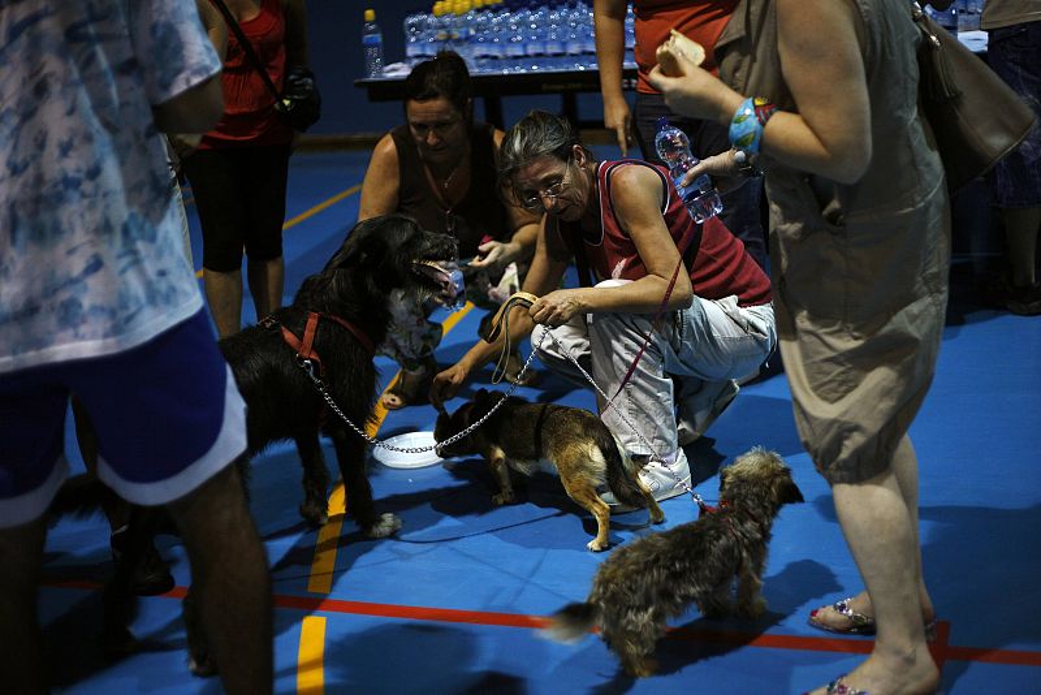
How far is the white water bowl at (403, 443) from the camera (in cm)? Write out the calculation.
Opposite edges: (372, 454), (436, 443)
Actual span ≈ 23.4 cm
Span in pixels = √((436 − 372)² + (454 − 443)²) = 65 px
Focal length ≈ 1120 px
Distance from the camera = focal length × actual span ÷ span in pixels = 1120 × 23.4 ÷ 65 = 403.2 cm
